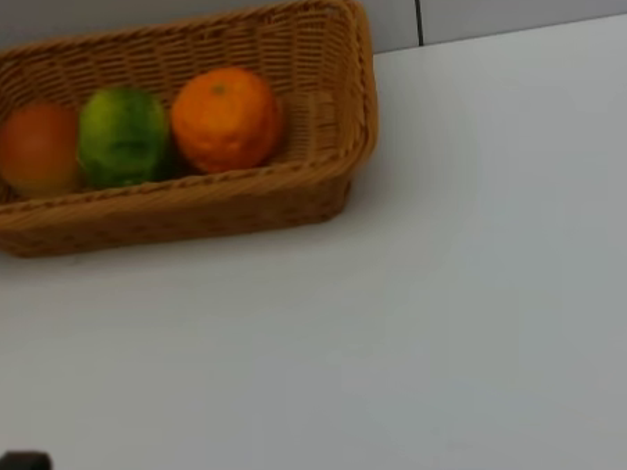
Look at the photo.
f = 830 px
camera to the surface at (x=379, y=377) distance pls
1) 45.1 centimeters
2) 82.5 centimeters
1

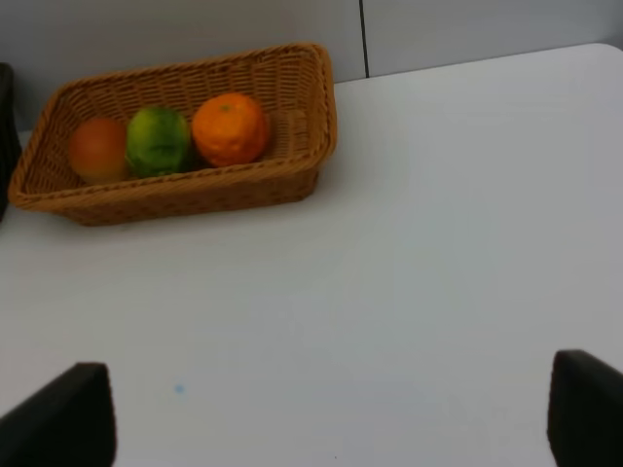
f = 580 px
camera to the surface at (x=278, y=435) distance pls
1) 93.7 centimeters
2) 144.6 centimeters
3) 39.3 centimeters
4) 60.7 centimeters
3

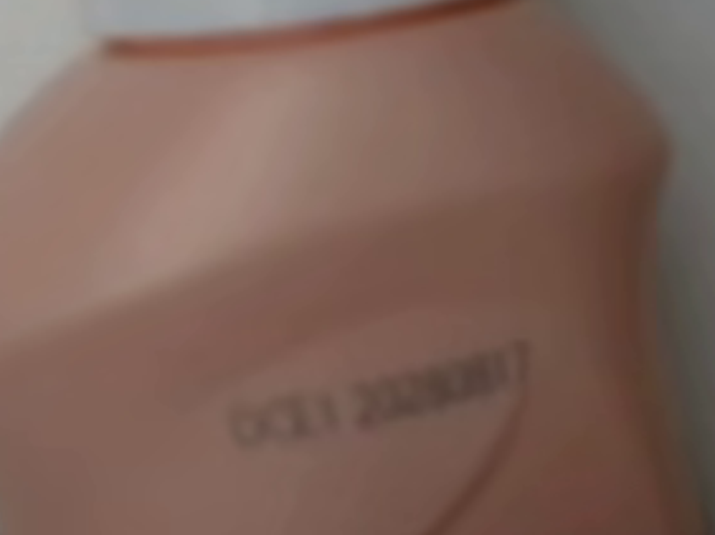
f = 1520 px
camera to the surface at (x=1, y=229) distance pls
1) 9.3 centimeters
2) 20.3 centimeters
1

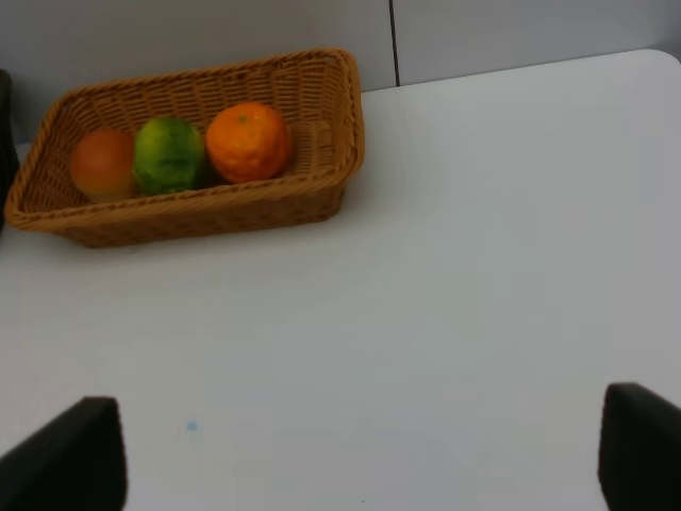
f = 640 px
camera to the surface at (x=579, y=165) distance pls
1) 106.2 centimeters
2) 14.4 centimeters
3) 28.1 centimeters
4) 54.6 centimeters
4

